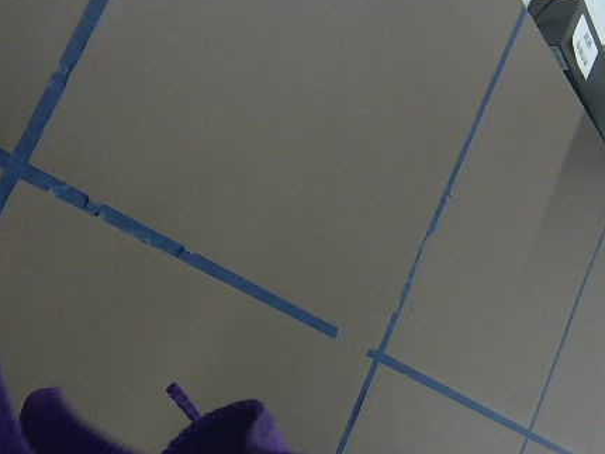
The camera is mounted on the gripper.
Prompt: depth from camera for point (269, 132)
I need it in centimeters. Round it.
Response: 49

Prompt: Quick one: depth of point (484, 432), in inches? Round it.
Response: 32

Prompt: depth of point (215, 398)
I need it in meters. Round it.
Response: 0.49

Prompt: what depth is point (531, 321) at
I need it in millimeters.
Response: 858

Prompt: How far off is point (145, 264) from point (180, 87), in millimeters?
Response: 119

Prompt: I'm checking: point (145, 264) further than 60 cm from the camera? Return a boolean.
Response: false

